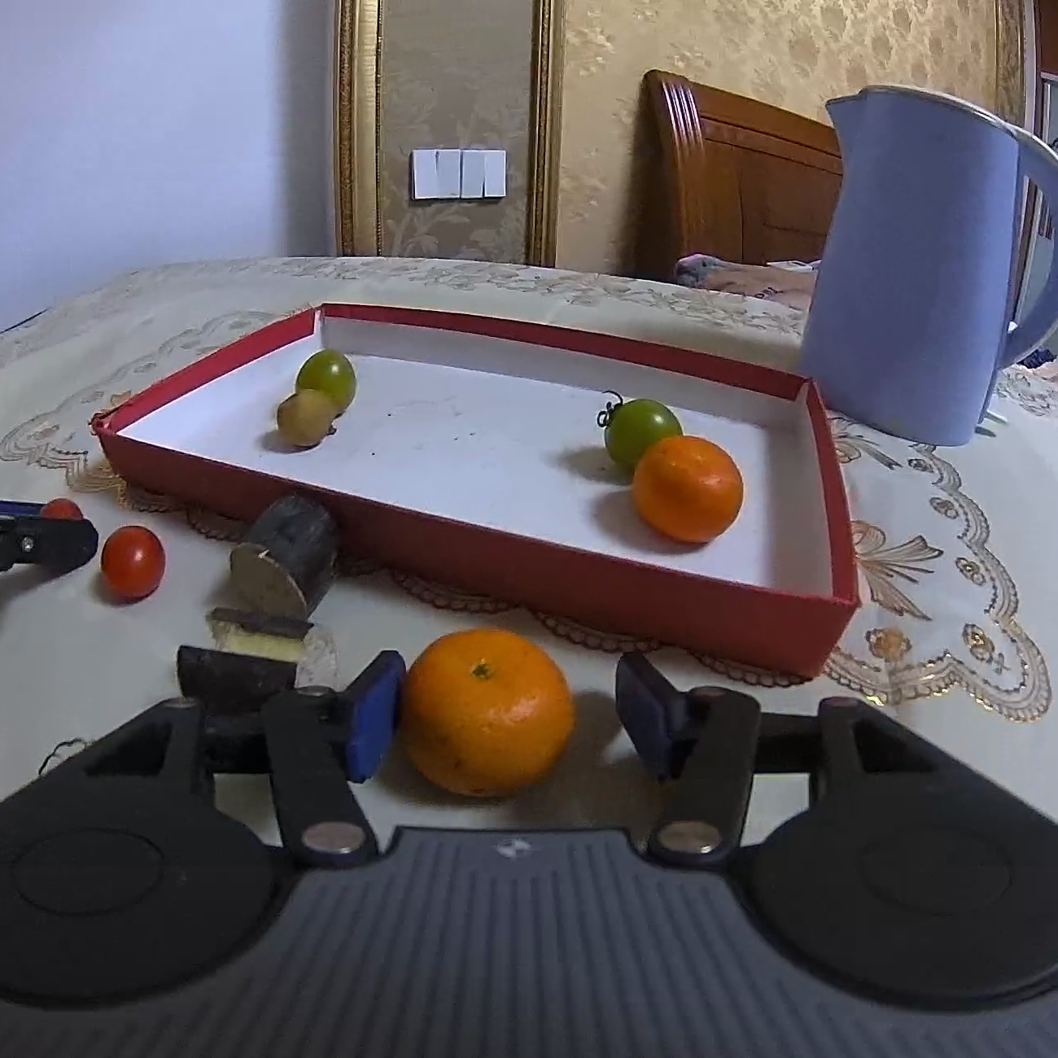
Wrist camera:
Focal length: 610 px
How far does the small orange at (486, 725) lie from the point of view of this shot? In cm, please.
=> 11.5 centimeters
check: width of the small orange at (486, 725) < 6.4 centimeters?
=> yes
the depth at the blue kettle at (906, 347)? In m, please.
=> 0.312 meters
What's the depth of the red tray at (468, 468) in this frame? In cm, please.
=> 27.0 centimeters
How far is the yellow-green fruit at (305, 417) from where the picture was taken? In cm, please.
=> 27.2 centimeters
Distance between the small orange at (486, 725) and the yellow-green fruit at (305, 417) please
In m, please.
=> 0.202 meters
